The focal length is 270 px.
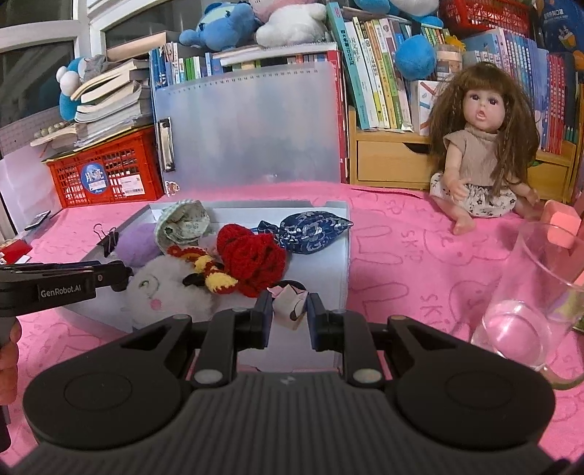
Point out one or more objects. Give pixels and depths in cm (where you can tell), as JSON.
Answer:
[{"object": "small folded paper box", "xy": [291, 303], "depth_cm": 13.3}, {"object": "doll", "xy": [482, 146], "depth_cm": 29.9}, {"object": "white plush", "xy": [164, 292], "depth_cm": 19.6}, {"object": "glass mug", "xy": [537, 300]}, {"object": "blue patterned pouch", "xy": [307, 230], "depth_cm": 26.5}]

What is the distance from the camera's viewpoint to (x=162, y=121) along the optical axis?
16.29 inches

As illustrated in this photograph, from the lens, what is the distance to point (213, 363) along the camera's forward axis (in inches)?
2.40

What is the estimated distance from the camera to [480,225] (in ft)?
0.98

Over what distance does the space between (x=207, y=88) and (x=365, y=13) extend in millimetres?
316

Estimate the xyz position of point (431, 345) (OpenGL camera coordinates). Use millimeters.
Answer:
(44, -34, -70)

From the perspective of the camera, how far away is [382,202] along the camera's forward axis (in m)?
0.38

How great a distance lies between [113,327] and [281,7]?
0.57 metres

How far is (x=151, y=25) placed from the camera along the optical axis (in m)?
0.55

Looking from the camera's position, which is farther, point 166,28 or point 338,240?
point 166,28

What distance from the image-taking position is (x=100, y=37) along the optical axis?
522 mm

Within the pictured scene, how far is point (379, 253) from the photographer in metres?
0.28

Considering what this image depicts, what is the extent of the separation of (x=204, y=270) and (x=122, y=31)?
85.0 cm

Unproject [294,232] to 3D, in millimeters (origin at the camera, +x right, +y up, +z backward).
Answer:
(5, 1, -271)

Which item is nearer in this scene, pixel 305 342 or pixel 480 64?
pixel 305 342

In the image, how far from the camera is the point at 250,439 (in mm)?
38

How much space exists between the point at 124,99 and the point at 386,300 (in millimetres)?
527

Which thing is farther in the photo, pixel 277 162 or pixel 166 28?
pixel 166 28
